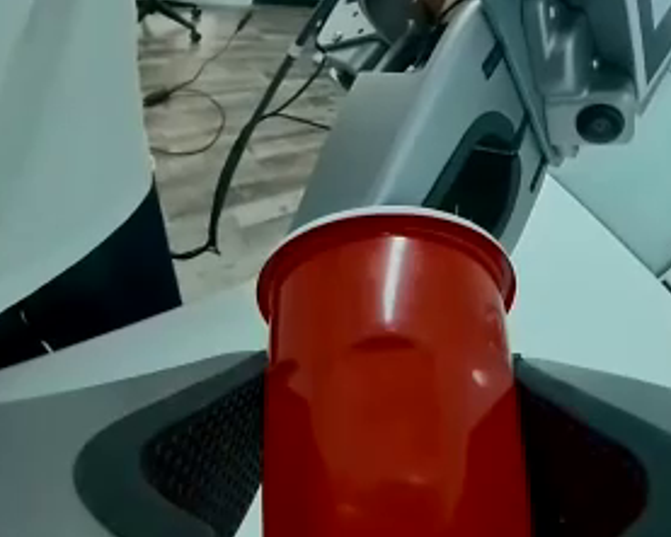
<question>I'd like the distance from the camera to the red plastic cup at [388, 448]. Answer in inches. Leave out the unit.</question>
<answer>3.2</answer>
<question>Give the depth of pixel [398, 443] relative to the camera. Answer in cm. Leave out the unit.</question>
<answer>8.1</answer>
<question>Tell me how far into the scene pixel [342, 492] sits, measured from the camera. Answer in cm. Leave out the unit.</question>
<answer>8.1</answer>
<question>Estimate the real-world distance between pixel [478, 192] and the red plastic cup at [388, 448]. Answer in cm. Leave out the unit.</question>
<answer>9.5</answer>
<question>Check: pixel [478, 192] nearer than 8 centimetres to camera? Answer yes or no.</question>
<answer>No</answer>
